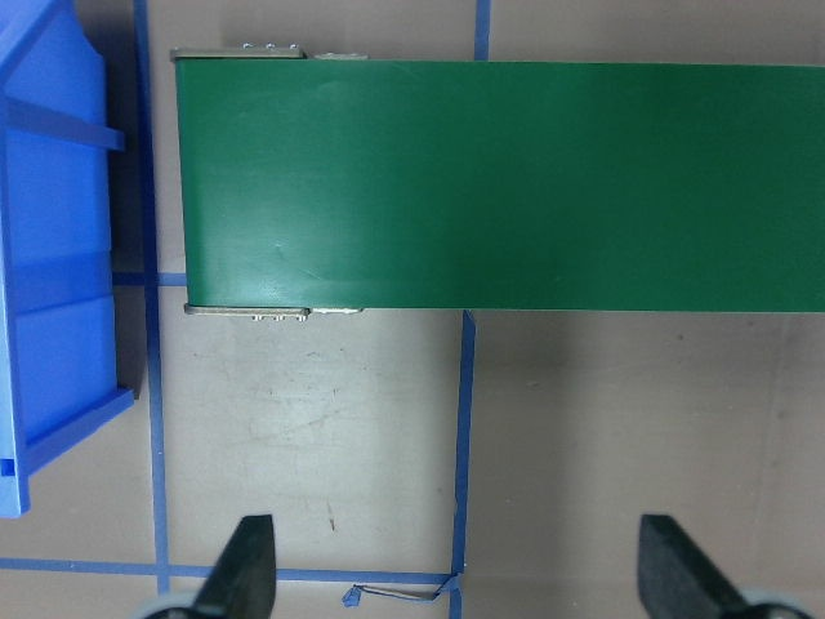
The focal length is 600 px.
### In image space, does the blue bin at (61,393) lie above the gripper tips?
Yes

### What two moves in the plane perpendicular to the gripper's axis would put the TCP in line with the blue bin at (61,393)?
Left by 24.2 cm / down by 2.0 cm

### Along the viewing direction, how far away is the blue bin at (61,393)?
38.3 cm

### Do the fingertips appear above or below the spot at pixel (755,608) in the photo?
Above

